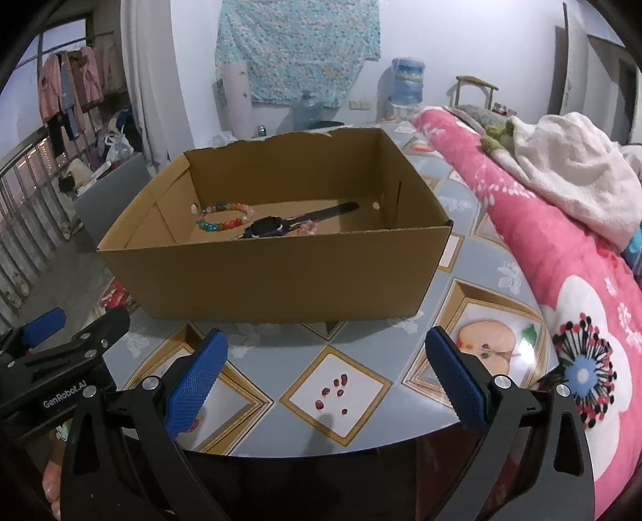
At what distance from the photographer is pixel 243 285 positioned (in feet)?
0.599

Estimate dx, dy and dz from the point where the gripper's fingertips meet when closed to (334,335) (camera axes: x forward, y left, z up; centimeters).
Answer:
(8.9, -0.5, -2.7)

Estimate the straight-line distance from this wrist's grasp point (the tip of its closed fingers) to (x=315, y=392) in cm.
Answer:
8.6

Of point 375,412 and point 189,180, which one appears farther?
point 189,180

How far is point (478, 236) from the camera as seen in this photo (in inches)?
11.30

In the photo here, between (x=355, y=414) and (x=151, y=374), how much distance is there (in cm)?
20.2

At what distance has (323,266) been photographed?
0.169 m

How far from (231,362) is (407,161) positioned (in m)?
0.246

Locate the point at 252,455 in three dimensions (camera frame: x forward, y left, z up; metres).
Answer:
(0.144, 0.059, -0.149)

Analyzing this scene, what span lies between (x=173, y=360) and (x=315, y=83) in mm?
2062

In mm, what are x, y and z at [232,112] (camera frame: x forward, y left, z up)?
(1568, 750, 1198)

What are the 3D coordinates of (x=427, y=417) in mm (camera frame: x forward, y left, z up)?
(159, -79, -122)

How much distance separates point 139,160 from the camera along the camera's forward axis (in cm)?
105.3

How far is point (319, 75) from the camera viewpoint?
1.527 m

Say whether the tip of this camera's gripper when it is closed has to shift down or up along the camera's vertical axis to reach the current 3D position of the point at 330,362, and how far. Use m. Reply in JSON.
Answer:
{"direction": "down", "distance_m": 0.047}

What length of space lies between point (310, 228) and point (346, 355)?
16.9 cm

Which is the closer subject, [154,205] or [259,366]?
[259,366]

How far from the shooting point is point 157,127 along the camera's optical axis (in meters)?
1.256

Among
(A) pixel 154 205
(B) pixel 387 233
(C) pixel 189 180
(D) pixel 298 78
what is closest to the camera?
(B) pixel 387 233

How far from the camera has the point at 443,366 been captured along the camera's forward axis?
0.086 metres

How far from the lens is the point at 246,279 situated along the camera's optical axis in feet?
0.581

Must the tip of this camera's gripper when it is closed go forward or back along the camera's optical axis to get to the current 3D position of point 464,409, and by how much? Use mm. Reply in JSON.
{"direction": "back", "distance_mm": 65}

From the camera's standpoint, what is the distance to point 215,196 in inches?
13.85

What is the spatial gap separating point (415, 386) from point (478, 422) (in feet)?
0.454

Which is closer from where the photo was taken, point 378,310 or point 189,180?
point 378,310

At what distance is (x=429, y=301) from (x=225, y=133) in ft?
6.318

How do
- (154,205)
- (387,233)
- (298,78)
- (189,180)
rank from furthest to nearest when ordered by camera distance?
(298,78) → (189,180) → (154,205) → (387,233)
